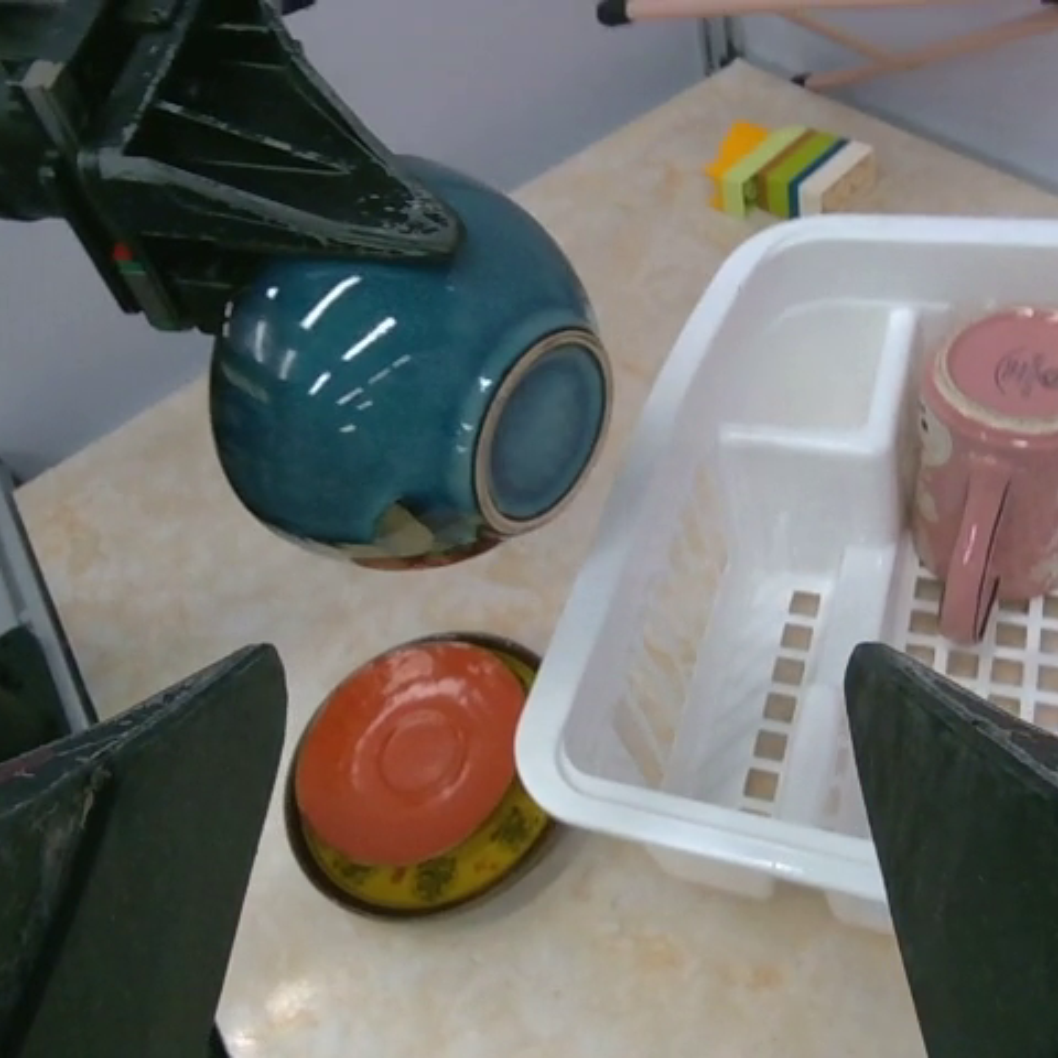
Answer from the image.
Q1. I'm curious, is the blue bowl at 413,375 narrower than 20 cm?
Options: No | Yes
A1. Yes

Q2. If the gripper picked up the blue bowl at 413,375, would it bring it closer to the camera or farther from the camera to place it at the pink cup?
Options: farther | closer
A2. farther

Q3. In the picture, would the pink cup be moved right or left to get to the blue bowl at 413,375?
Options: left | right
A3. left

